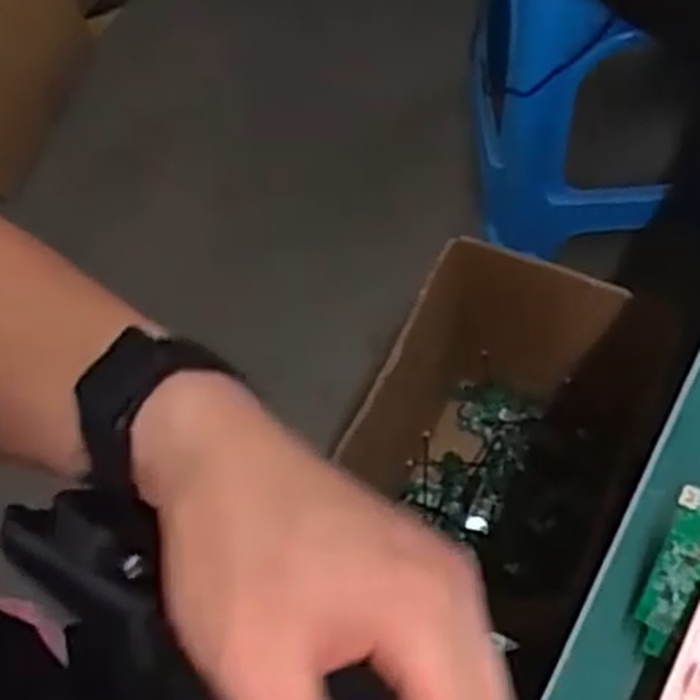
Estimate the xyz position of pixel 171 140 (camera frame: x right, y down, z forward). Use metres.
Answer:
(-0.262, -0.316, 1.565)

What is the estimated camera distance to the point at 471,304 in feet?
3.461

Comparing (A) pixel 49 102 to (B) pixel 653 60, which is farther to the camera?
(A) pixel 49 102

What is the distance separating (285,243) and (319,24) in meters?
0.332

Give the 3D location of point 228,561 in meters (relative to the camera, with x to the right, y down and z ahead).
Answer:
(-0.032, 0.058, 0.270)

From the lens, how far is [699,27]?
107.0cm

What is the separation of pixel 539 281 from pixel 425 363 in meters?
0.253

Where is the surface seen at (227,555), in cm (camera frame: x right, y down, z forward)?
(-3.2, 5.7, 27.1)

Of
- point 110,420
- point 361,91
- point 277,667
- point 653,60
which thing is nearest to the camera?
point 277,667

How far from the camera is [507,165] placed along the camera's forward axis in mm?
1231

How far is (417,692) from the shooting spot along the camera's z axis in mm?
252

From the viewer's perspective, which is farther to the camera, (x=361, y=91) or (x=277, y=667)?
(x=361, y=91)

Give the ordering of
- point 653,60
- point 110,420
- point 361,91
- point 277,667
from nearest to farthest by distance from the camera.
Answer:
point 277,667 → point 110,420 → point 653,60 → point 361,91

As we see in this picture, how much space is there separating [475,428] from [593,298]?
297 mm

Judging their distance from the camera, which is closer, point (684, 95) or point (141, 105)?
point (684, 95)

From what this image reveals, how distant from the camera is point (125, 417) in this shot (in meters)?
0.307

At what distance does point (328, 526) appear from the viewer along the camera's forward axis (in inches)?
10.69

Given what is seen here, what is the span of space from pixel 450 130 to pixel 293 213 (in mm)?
308

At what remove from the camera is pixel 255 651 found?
0.263 m

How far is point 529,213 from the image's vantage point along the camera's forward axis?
124.1 cm

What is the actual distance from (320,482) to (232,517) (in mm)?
28

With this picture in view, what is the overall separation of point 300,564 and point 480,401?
94.6 cm

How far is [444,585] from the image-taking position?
0.853ft
